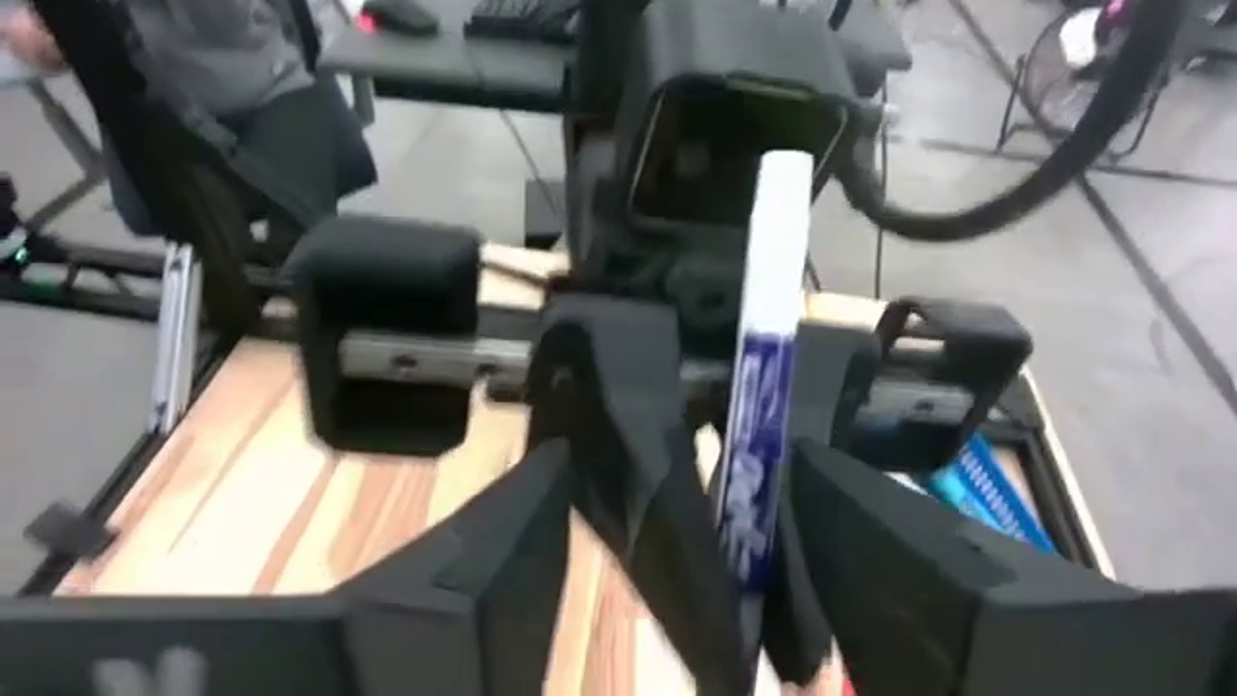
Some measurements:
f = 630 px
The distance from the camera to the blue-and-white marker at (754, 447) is 10.9 cm.
